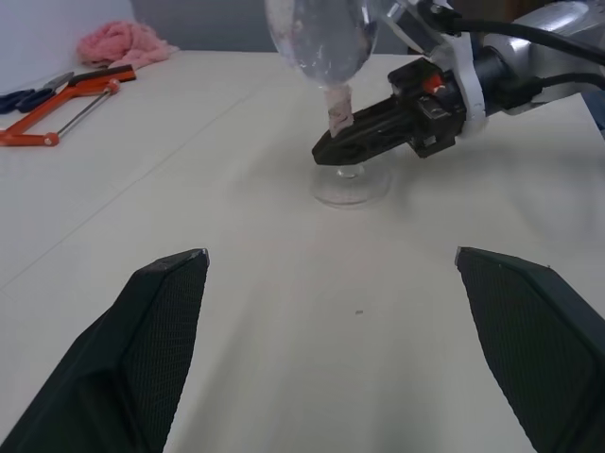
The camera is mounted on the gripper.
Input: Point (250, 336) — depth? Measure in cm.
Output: The depth is 20.6 cm.
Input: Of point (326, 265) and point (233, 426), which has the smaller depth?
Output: I'd say point (233, 426).
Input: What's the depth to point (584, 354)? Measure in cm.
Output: 5.9 cm.
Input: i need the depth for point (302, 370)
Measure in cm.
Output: Roughly 18.9 cm from the viewpoint.
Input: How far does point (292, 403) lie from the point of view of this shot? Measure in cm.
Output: That's 17.6 cm.
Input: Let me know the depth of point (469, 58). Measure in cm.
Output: That's 23.7 cm.
